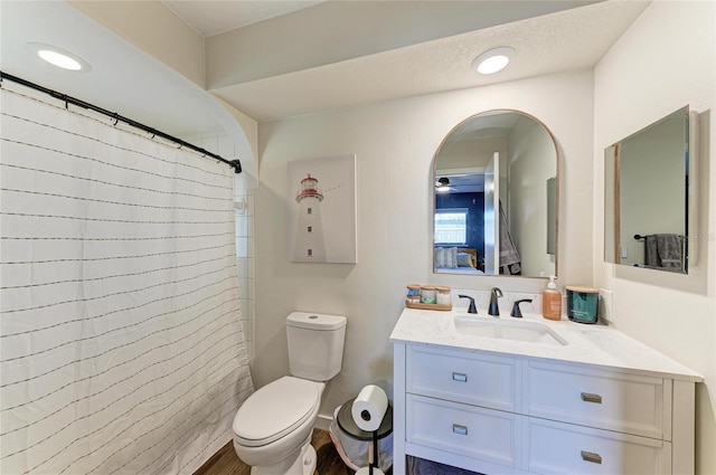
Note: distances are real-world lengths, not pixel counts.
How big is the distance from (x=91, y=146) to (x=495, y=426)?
6.21 ft

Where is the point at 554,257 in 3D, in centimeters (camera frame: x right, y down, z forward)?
(100, 10, 132)

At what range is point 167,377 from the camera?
1304mm

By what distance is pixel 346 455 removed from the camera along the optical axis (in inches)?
53.4

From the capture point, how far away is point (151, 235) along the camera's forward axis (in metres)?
1.25

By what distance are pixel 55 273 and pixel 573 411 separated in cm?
188

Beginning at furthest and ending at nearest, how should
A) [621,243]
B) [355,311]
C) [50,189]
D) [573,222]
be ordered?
[355,311]
[573,222]
[621,243]
[50,189]

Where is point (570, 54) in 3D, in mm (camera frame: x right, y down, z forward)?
(954, -826, 1160)

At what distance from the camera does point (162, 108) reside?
1.73 metres

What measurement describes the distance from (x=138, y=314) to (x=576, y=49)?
2.30 m

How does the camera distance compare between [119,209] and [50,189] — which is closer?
[50,189]

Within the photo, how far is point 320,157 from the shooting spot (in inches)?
67.1

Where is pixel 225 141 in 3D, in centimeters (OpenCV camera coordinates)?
(-105, -77, 205)

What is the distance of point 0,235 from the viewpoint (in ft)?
2.64

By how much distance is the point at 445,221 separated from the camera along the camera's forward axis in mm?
1469

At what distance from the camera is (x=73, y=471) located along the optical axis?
0.96 meters

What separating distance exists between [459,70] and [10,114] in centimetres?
170

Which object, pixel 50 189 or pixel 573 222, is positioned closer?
pixel 50 189

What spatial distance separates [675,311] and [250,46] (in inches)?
82.8

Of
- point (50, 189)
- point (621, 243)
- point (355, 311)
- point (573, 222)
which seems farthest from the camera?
point (355, 311)

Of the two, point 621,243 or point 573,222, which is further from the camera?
point 573,222

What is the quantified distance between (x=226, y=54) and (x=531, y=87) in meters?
1.63

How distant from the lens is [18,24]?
1014 mm
